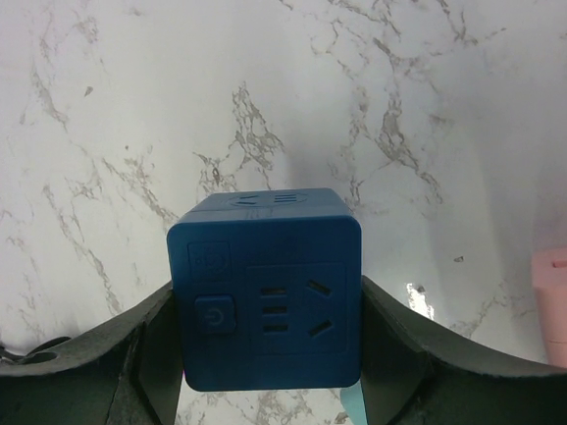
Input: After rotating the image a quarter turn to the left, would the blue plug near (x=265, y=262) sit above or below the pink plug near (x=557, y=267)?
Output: Below.
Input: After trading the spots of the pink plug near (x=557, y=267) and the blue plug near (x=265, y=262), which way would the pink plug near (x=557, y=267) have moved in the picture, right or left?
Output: Left.
